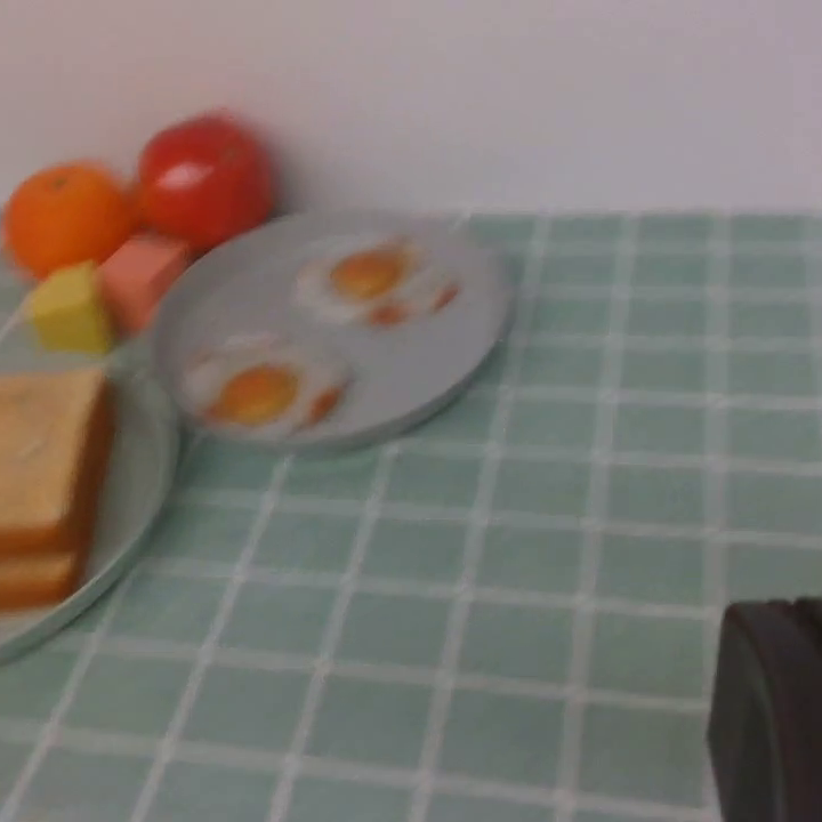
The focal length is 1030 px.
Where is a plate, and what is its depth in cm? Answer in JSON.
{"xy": [413, 361], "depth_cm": 51.7}
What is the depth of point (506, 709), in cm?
37.5
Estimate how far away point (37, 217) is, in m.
0.573
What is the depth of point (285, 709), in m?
0.386
